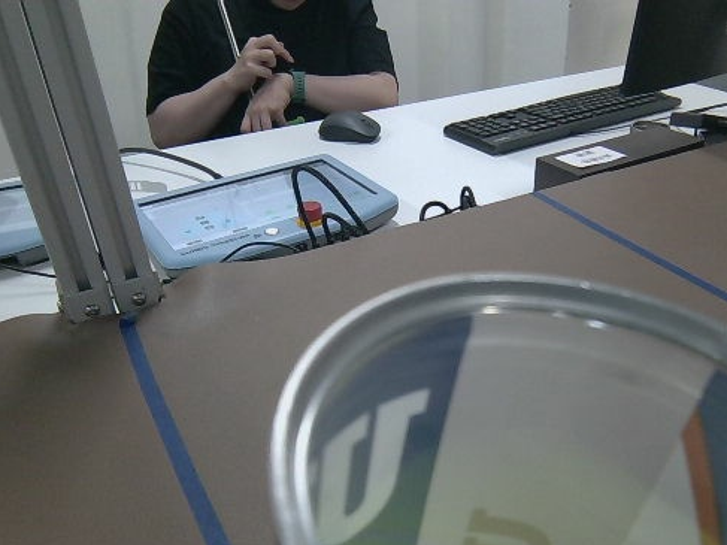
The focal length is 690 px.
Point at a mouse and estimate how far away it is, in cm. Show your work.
Pixel: (350, 129)
Edges: (320, 125), (379, 129)
Apparent span = √((379 - 320)² + (129 - 125)²) = 59 px
Actual span ≈ 10.1 cm
Depth = focal length × actual span / apparent span = 690 × 10.1 / 59 = 118.1 cm
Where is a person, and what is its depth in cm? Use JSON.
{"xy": [270, 58], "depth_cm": 133.7}
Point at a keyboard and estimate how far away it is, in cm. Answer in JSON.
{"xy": [571, 115], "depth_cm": 119.5}
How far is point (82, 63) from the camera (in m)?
0.42
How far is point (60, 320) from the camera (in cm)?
50.5
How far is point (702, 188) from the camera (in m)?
0.69
